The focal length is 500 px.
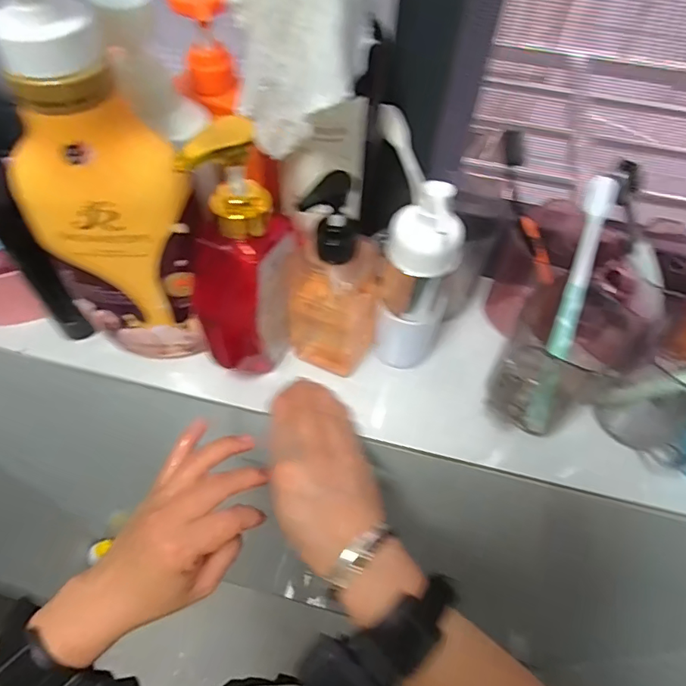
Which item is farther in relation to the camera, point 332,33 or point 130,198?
point 130,198

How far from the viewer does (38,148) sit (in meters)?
0.274

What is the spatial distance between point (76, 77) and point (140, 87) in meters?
0.067

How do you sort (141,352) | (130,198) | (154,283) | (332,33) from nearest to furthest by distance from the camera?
(332,33)
(130,198)
(154,283)
(141,352)

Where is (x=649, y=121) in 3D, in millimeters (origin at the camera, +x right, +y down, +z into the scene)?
(435, -315, 710)

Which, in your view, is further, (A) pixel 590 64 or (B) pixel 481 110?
(A) pixel 590 64

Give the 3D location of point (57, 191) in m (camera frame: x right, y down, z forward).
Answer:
(-0.165, -0.087, 0.289)

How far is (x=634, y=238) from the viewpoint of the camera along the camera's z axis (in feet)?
1.259

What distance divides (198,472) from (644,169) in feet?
2.451

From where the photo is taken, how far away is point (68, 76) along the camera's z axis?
0.802ft

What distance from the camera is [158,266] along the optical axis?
0.334 meters

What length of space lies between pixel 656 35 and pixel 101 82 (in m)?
0.839

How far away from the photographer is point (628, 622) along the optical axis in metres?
0.759

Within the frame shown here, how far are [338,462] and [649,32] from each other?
827mm

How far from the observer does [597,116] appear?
2.377 ft

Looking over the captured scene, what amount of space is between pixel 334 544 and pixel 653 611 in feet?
2.167

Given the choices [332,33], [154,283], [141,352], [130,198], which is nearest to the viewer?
[332,33]

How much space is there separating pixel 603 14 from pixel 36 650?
98.6 cm

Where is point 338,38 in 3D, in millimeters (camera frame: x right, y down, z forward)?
(-3, -161, 263)

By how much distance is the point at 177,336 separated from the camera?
39.6cm

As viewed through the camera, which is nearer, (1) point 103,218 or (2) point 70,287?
(1) point 103,218

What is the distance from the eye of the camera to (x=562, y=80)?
0.800m

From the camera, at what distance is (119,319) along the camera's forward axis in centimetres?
37.7
